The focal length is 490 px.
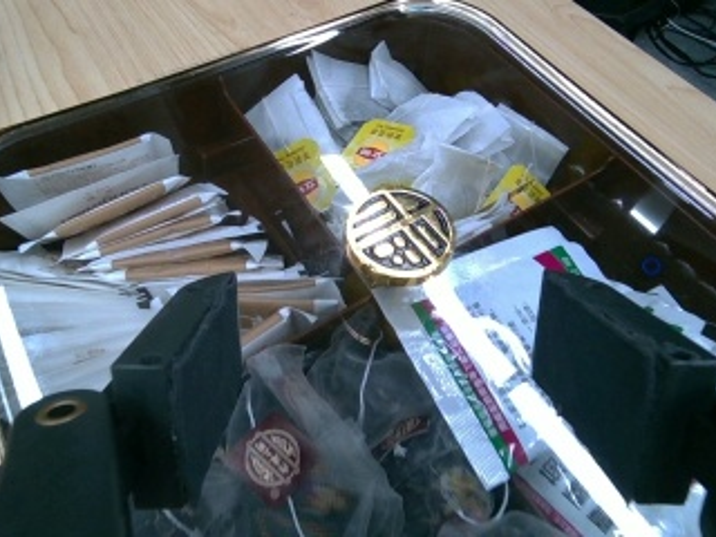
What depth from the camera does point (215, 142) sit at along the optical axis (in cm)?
23.5

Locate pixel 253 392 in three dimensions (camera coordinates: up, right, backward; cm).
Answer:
(-3.7, -3.1, -14.4)

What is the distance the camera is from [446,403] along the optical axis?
0.14m

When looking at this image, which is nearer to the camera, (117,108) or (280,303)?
(280,303)

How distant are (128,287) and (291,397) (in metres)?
0.07

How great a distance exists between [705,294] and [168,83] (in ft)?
0.78

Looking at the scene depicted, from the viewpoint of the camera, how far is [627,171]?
205 millimetres

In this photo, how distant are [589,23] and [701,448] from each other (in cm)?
38.4

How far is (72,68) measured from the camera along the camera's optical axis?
289 mm

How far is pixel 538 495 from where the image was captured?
0.16 metres

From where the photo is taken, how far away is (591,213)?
8.95 inches

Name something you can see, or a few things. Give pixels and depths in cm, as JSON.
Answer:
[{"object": "gold round knob", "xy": [399, 236], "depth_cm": 16.3}]

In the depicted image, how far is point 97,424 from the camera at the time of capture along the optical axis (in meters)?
0.06

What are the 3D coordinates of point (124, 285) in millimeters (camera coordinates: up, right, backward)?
(-6, -80, -164)

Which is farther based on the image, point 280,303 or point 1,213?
point 1,213

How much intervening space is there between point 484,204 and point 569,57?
200 millimetres

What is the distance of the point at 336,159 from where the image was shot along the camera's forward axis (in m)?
0.22
